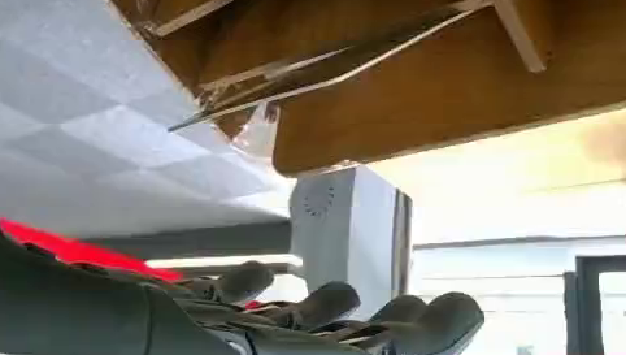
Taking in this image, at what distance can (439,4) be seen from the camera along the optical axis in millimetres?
132

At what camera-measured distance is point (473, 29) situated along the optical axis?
0.155 metres

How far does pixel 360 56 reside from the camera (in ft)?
0.465

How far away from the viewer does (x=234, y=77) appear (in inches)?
6.90

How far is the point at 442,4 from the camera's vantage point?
0.132 m
